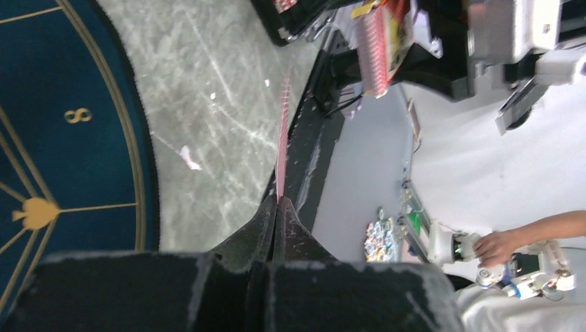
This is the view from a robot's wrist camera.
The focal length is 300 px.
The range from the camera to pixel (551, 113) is 113.7 centimetres.
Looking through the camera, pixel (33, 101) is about 21.6 centimetres away.
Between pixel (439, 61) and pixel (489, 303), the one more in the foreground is pixel (439, 61).
